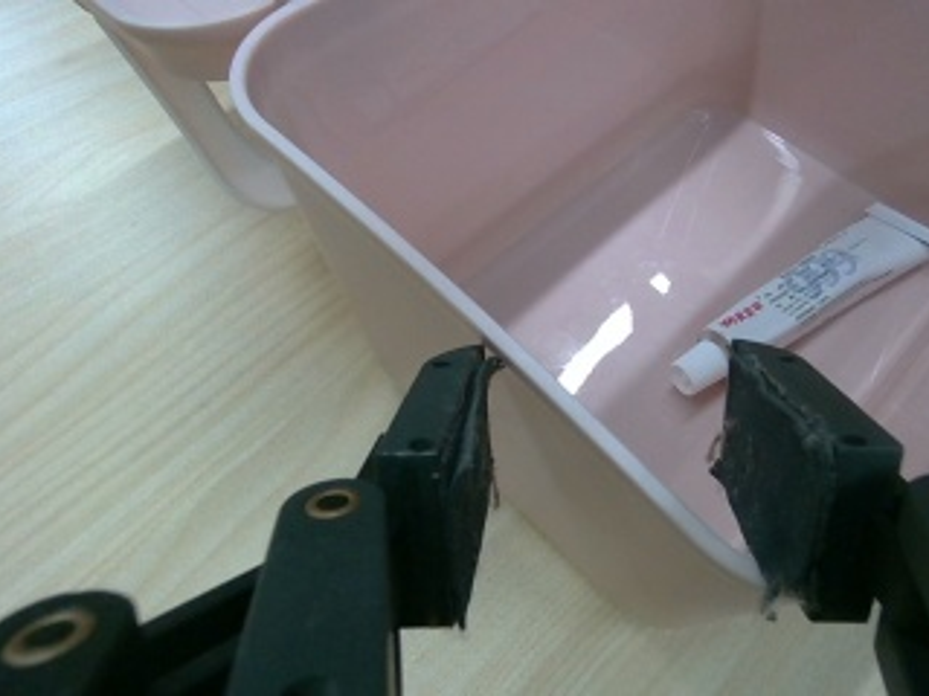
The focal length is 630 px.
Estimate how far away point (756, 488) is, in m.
0.088
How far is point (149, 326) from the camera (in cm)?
23.9
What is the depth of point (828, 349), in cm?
23.5
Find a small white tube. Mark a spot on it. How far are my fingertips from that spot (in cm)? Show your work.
Where the fingertips would meet: at (614, 384), depth ≈ 11.2 cm
Small white tube: at (884, 245), depth ≈ 24.5 cm
Ahead = object depth − fingertip depth = 24.5 − 11.2 = 13.3 cm
Right of the fingertips ≈ 11.8 cm
Down from the fingertips ≈ -4.7 cm
Distance = √(ahead² + right² + down²) = √(13.3² + 11.8² + (-4.7)²) = 18.4 cm
